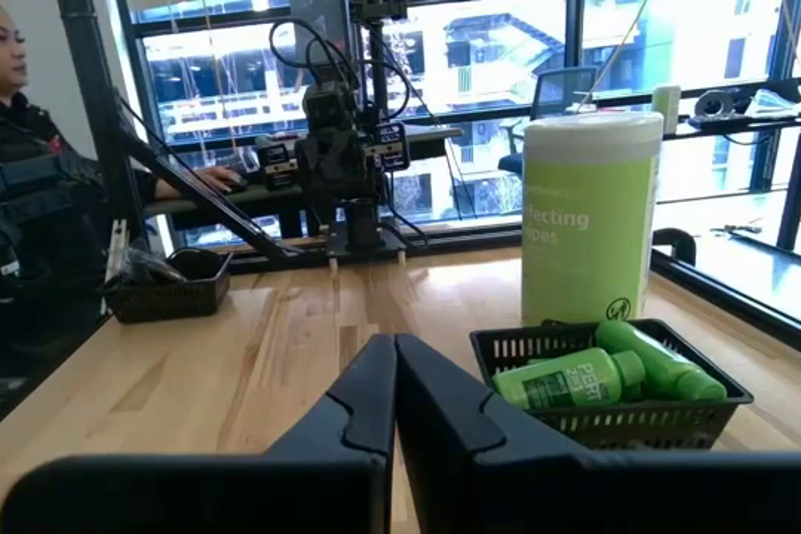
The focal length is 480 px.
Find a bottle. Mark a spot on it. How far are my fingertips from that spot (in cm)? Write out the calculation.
Where the fingertips would meet: pixel (400, 349), depth ≈ 10.9 cm
Bottle: pixel (583, 378), depth ≈ 31.5 cm
Ahead = object depth - fingertip depth = 31.5 - 10.9 = 20.6 cm
Right of the fingertips ≈ 14.1 cm
Down from the fingertips ≈ 5.5 cm
Straight-line distance = sqrt(ahead^2 + right^2 + down^2) = sqrt(20.6^2 + 14.1^2 + 5.5^2) = 25.6 cm
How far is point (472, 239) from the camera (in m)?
0.772
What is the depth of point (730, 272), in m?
2.564
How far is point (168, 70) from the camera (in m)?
3.551
